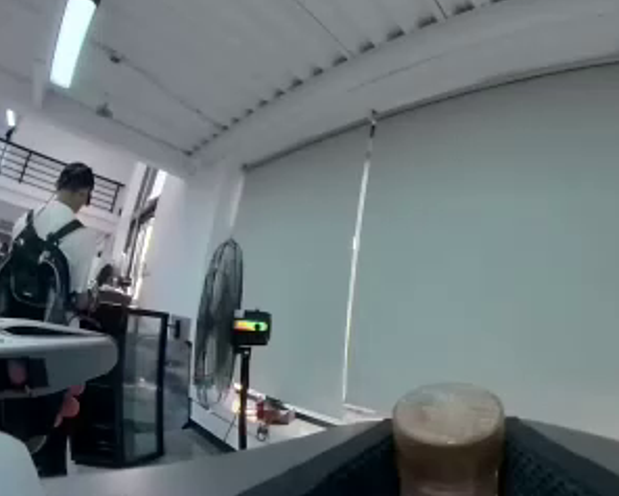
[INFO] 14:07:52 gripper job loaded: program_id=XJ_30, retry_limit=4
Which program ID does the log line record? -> The log line records the program ID XJ_30.
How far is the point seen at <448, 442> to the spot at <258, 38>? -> About 9 feet.
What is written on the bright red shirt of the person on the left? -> The shirt is white, not red.
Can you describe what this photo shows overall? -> The photo shows a tilted view of an indoor room with a white ceiling, a lit light fixture and large pale blinds covering much of the wall. A person wearing a backpack stands at the left, facing away from the camera, and a fan stands near the wall. A rounded brownish object sits between dark parts at the bottom edge.
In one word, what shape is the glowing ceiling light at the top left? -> Rectangular
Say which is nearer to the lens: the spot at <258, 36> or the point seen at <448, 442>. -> It looks like the point seen at <448, 442> is nearer.
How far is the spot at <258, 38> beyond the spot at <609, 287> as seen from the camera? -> It's 4 feet deeper.
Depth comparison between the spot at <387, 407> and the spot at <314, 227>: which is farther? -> The spot at <314, 227> is farther.
